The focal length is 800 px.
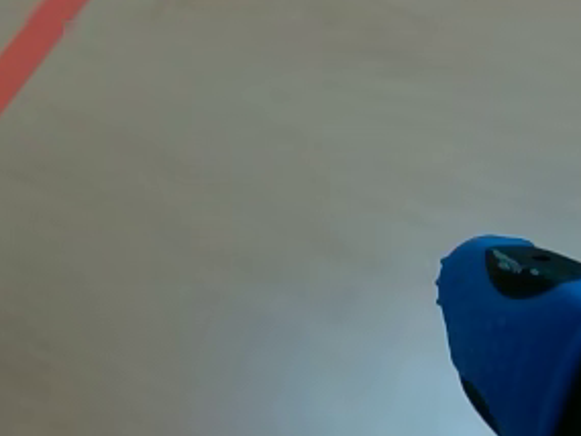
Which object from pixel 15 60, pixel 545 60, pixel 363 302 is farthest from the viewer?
pixel 545 60

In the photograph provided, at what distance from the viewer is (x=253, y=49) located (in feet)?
1.29

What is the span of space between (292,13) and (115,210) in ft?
0.48

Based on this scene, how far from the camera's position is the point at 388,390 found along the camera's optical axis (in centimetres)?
30.7

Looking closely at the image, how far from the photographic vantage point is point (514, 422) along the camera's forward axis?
103 millimetres

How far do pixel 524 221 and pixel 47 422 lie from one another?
0.22m

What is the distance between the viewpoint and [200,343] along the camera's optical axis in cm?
30.8

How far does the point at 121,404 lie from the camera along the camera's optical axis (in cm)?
29.0

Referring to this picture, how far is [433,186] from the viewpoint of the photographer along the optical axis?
1.186 feet

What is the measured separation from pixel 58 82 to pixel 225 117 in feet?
0.27

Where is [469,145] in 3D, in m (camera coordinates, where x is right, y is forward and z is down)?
(0.080, 0.376, -0.033)

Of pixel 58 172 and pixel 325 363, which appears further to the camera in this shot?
pixel 58 172

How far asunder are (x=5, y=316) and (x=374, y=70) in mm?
209

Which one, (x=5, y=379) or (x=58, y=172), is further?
(x=58, y=172)

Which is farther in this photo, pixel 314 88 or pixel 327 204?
pixel 314 88

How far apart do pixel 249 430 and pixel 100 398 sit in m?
0.06

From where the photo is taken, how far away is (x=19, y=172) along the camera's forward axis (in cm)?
34.0

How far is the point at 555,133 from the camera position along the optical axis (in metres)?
0.39

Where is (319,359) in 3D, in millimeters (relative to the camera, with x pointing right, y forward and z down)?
(10, 311, 55)

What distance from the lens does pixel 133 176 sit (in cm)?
34.6

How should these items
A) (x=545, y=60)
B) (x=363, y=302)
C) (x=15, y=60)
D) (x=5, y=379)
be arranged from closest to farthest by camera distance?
(x=5, y=379) → (x=363, y=302) → (x=15, y=60) → (x=545, y=60)

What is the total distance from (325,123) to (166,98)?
0.07 meters

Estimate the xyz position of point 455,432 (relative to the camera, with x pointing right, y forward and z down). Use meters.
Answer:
(0.060, 0.301, 0.080)
